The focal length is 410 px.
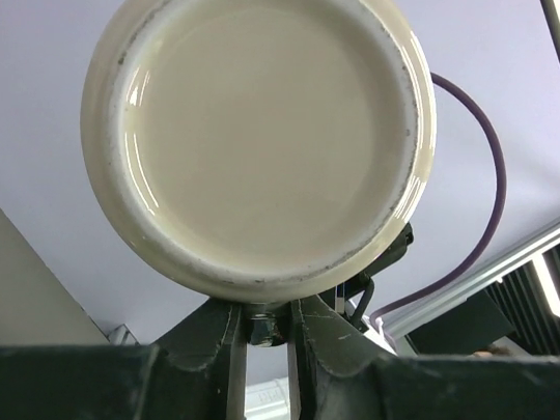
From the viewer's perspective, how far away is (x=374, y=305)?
0.795 meters

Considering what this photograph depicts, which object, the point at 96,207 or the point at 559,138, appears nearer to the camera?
the point at 96,207

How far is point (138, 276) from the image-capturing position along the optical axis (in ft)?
2.316

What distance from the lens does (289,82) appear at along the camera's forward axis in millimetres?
94

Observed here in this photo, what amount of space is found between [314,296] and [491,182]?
0.779 meters

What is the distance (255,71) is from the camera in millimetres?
93

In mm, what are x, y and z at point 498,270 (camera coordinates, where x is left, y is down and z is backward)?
(-431, 119, -808)

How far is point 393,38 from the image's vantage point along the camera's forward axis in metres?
0.091

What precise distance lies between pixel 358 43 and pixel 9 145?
687mm

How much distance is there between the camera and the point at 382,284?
2.586ft

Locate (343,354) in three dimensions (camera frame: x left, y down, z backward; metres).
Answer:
(-0.011, 0.026, -0.072)

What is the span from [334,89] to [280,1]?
0.073 ft

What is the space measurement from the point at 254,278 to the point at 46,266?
633 millimetres

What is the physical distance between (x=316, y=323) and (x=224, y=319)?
0.021 metres

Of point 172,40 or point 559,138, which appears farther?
point 559,138

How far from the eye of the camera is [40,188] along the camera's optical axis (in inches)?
25.11

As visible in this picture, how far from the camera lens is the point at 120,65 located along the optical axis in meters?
0.086

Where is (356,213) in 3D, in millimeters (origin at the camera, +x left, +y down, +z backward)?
(-18, 1, -98)

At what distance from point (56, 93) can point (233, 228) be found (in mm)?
645

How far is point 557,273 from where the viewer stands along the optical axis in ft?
8.482

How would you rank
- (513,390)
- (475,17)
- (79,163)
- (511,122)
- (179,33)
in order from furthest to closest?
(511,122)
(475,17)
(79,163)
(179,33)
(513,390)

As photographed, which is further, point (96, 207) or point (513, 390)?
point (96, 207)

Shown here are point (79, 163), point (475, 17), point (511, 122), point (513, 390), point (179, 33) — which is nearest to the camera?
point (513, 390)
